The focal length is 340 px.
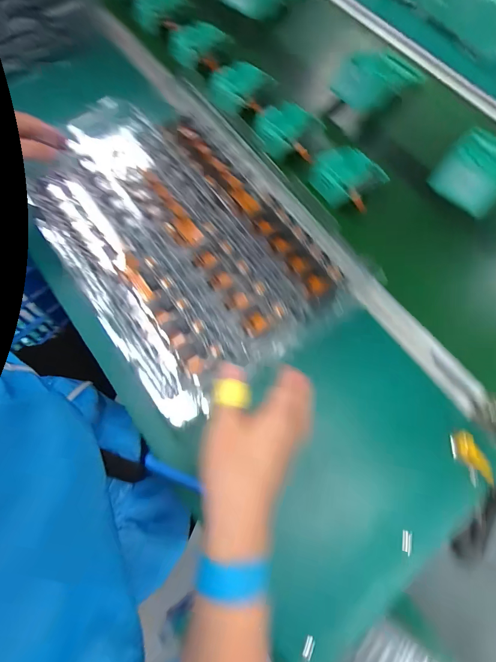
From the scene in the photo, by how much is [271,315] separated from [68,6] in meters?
0.607

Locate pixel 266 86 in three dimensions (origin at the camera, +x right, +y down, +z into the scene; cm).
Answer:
(3.0, -39.7, 55.2)

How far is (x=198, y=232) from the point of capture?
1.354ft

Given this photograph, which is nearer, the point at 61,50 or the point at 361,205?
the point at 361,205

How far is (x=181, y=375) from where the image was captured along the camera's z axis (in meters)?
0.365

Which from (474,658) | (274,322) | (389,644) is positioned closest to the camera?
(274,322)

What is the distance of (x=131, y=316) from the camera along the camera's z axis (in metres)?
0.385

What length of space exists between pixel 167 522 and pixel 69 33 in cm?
78.1

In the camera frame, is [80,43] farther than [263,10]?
No

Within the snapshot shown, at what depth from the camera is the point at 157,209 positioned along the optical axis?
0.420m

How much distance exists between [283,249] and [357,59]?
15.48 inches

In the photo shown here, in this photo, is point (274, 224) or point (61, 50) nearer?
point (274, 224)

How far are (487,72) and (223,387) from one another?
95.9 cm

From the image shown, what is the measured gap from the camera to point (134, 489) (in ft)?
1.356

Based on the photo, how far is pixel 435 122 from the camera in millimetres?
592

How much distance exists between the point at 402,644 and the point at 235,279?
77.8 cm

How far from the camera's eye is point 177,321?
0.372m

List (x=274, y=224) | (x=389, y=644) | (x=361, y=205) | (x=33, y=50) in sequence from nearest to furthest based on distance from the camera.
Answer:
1. (x=274, y=224)
2. (x=361, y=205)
3. (x=33, y=50)
4. (x=389, y=644)

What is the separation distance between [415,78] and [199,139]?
43.7 cm

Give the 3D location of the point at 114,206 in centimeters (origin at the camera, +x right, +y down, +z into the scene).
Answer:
(-15.7, -14.6, 40.0)

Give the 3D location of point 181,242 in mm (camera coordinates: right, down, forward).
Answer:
(-80, -106, 406)

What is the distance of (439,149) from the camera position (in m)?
0.569

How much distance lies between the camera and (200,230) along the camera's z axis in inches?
16.34
